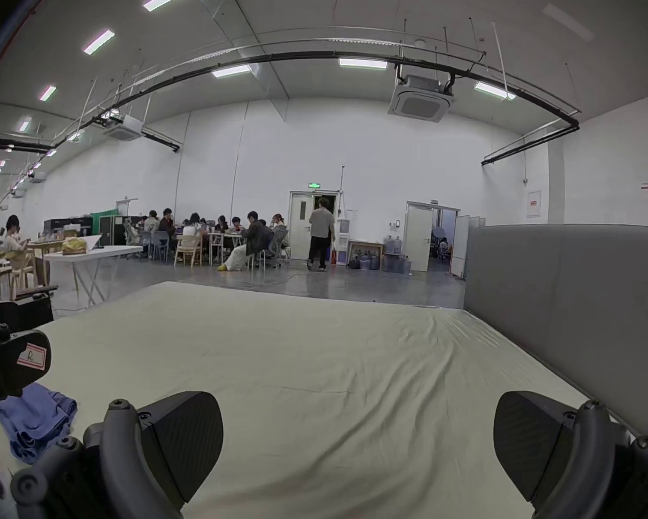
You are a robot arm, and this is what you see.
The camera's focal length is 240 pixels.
In this picture, how far from the camera is pixel column 199, row 182 (meters)? 7.619 metres.
What is the depth value of pixel column 383, row 367 (meters)? 0.636 metres.
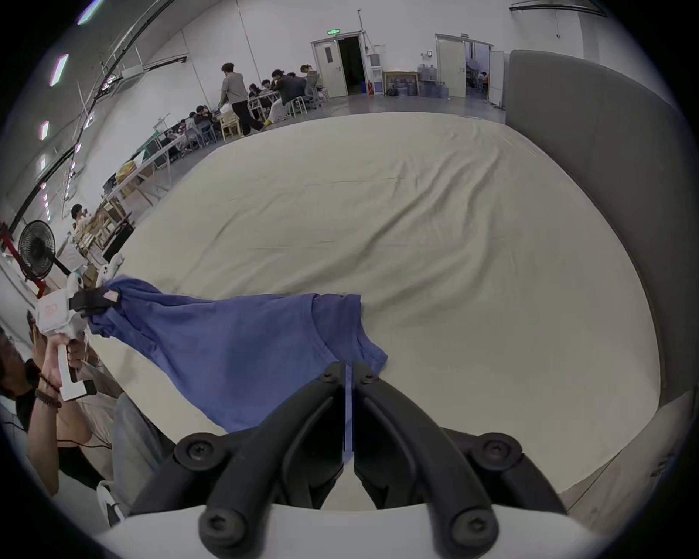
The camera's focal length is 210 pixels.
In this picture, how far from the camera is pixel column 194, row 271 (meters)? 0.380 metres.
What is the depth value of pixel column 328, row 328 (meters)? 0.261 metres.
